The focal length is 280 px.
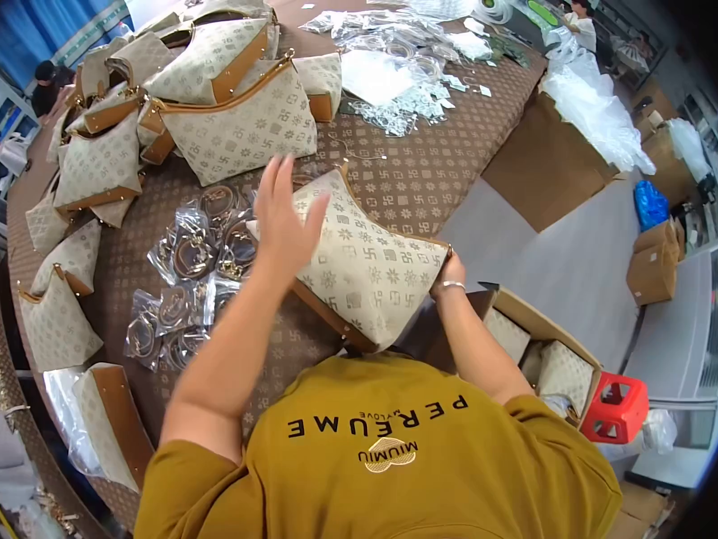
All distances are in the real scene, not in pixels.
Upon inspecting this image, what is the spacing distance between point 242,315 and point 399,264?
0.777ft

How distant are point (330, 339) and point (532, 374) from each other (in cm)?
98.0

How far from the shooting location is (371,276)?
0.384 meters

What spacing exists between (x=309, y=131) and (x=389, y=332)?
1.415 ft

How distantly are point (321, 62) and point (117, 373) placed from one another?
2.879ft

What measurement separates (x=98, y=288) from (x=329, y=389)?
706mm

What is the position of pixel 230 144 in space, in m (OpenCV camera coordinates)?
(-0.243, -0.246, 0.458)

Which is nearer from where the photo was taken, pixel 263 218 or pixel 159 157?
pixel 263 218

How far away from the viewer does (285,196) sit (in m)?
0.302

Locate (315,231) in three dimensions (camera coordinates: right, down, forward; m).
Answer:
(-0.049, -0.043, 0.311)

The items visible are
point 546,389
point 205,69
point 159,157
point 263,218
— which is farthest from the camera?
point 546,389

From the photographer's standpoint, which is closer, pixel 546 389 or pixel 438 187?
pixel 438 187

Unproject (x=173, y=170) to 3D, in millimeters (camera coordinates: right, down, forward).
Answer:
(-479, -267, 575)

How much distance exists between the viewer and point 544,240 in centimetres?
130.6

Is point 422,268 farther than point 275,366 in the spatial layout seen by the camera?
No

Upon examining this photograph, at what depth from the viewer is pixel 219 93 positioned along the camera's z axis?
44.8 centimetres

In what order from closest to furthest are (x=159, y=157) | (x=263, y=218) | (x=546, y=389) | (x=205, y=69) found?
(x=263, y=218) < (x=205, y=69) < (x=159, y=157) < (x=546, y=389)

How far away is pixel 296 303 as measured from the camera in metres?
0.510

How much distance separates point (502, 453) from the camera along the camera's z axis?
0.544ft

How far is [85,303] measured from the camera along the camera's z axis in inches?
19.12

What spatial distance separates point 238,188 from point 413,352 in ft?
3.048

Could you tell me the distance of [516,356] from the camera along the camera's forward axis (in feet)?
3.035

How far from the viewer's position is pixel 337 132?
61.0cm
